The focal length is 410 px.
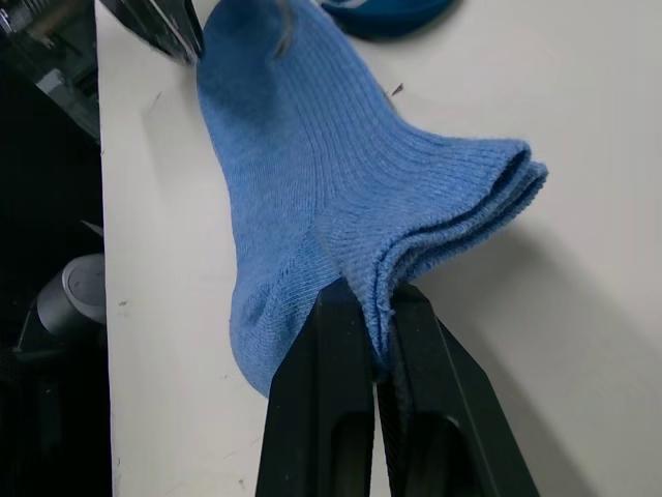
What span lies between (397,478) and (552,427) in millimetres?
69

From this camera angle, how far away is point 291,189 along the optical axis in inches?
5.96

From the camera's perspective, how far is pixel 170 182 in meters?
0.212

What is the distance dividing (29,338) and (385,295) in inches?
14.86

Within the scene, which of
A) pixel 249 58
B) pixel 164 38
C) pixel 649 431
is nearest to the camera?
pixel 649 431

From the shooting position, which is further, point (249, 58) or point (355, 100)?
point (249, 58)

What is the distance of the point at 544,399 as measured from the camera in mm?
114

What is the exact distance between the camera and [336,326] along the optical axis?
70mm

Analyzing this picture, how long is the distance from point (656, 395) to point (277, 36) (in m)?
0.198

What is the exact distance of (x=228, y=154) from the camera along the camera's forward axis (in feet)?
0.602

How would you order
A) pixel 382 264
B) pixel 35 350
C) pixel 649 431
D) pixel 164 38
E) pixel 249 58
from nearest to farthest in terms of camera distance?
pixel 382 264 → pixel 649 431 → pixel 164 38 → pixel 249 58 → pixel 35 350

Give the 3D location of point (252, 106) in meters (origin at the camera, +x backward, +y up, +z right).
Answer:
(-0.186, 0.065, -0.035)

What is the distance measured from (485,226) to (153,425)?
0.146 meters

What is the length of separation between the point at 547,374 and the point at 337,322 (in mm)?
80

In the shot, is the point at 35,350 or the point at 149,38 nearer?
the point at 149,38

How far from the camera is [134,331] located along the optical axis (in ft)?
0.592

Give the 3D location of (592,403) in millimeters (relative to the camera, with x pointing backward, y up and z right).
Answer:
(-110, -43, 73)

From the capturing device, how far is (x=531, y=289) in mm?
124

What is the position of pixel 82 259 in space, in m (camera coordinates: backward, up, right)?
(-0.372, -0.010, -0.227)

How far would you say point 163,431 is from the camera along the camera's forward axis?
0.156m

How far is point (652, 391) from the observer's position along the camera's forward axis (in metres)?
0.106

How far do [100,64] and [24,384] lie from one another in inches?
9.04

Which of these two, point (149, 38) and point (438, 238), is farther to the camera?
point (149, 38)
